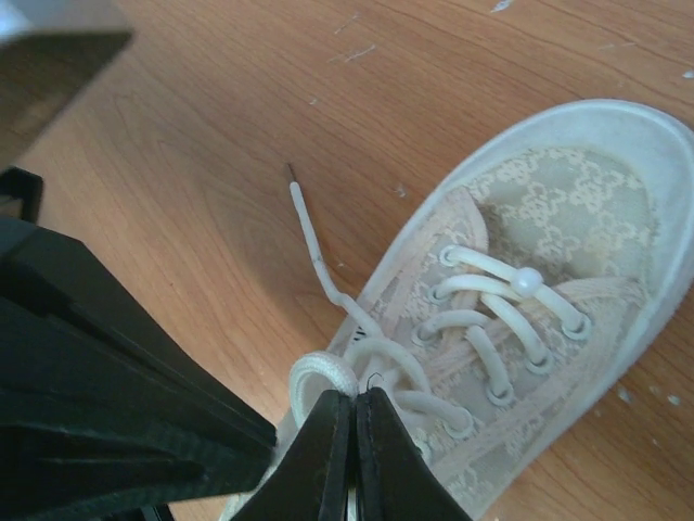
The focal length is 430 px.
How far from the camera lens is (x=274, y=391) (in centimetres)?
21.9

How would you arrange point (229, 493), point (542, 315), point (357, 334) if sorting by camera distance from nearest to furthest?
point (229, 493)
point (542, 315)
point (357, 334)

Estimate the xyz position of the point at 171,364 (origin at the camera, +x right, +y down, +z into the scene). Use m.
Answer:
(-0.044, 0.026, 0.106)

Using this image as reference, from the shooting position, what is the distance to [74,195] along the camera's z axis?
0.333m

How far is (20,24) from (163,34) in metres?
0.365

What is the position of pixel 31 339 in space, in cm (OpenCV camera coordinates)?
(-6.2, 1.6, 8.2)

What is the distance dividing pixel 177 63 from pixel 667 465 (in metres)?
0.387

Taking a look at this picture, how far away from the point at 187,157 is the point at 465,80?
0.627ft

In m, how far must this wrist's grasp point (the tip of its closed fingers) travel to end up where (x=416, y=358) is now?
0.048

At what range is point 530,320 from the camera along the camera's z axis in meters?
0.135

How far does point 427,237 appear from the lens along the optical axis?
162mm

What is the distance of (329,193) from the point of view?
0.795 feet

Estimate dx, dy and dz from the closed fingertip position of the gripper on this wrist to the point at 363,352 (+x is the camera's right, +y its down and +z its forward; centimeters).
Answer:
(0.4, -0.5, 3.7)

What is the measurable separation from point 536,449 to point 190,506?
18.1cm

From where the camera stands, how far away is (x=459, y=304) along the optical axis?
0.477 feet

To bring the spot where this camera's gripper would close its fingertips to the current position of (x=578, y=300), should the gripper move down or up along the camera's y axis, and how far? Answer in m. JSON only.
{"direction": "up", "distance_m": 0.021}

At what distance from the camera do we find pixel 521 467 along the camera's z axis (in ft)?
0.399

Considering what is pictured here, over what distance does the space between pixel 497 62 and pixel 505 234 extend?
116mm

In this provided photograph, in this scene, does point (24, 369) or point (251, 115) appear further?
point (251, 115)

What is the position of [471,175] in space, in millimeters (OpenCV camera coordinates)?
(47, -32, 162)

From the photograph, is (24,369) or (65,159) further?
(65,159)

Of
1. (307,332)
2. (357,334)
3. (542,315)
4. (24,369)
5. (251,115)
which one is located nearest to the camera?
(24,369)

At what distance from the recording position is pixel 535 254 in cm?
15.8

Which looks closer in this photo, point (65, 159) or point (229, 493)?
point (229, 493)

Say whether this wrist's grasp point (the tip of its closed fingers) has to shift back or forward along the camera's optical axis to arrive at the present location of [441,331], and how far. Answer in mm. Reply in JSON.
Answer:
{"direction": "forward", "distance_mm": 44}

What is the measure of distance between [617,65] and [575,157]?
9.4 cm

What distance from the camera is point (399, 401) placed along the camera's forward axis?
0.393 ft
